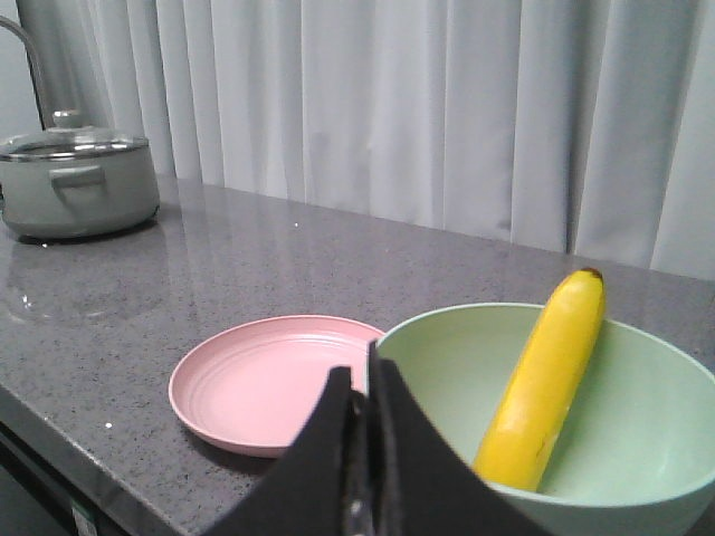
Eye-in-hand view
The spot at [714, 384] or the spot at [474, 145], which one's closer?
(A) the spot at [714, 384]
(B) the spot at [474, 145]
(A) the spot at [714, 384]
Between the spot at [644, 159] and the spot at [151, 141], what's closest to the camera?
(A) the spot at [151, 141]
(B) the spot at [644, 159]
(B) the spot at [644, 159]
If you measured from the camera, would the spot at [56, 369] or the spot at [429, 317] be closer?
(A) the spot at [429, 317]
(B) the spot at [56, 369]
(A) the spot at [429, 317]
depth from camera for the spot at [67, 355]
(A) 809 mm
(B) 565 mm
(B) 565 mm
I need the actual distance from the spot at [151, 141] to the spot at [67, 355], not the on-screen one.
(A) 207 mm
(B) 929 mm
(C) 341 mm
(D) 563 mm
(B) 929 mm
